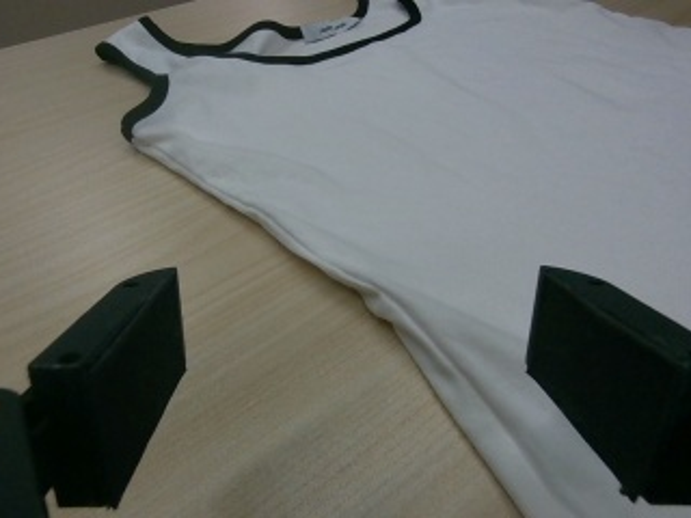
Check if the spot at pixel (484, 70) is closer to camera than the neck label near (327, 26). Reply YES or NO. YES
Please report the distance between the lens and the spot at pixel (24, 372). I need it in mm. The camera is 141 millimetres from the spot at pixel (24, 372).
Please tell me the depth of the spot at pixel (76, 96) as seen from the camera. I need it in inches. It's 11.6 inches away.
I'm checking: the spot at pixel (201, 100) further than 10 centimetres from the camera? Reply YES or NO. YES
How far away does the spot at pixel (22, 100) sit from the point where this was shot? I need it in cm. Its depth is about 29.1 centimetres.
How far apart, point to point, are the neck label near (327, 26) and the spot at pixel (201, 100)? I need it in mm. Somewhere around 140 millimetres.
